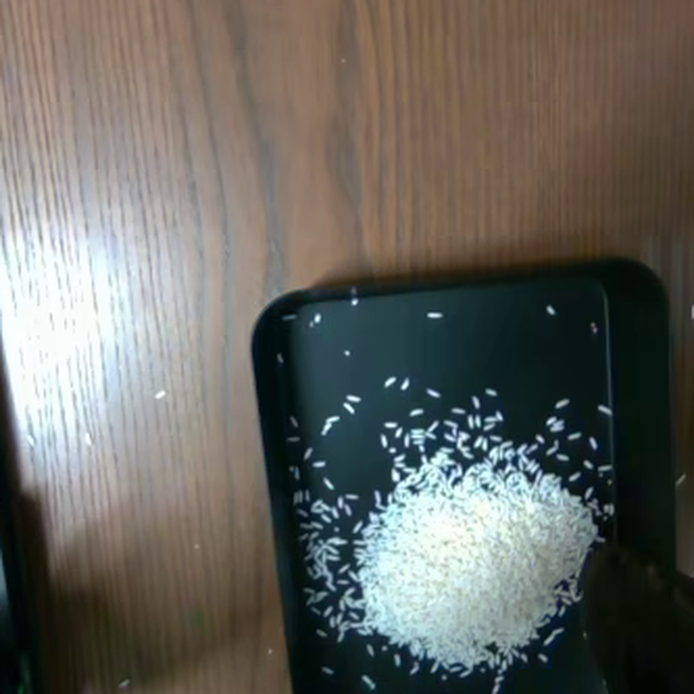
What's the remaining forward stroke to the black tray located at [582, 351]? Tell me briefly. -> Approximately 0.236 m.
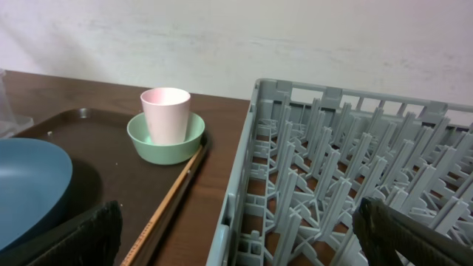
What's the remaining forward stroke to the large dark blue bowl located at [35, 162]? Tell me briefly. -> Approximately 0.197 m.
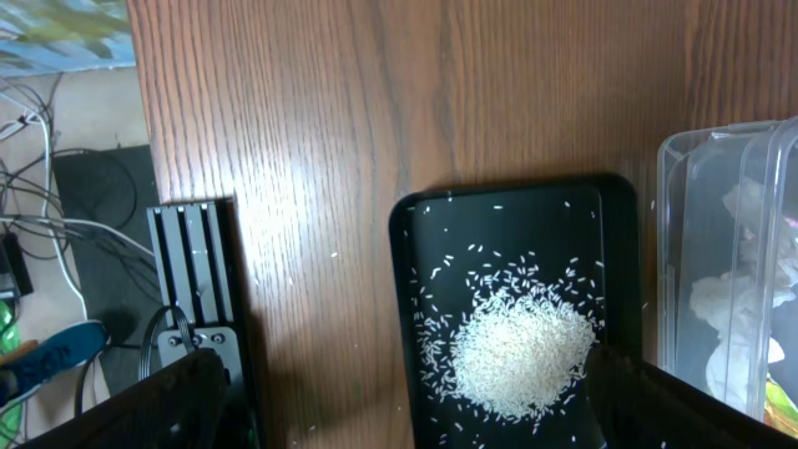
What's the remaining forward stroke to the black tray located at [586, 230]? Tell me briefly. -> Approximately 0.236 m.
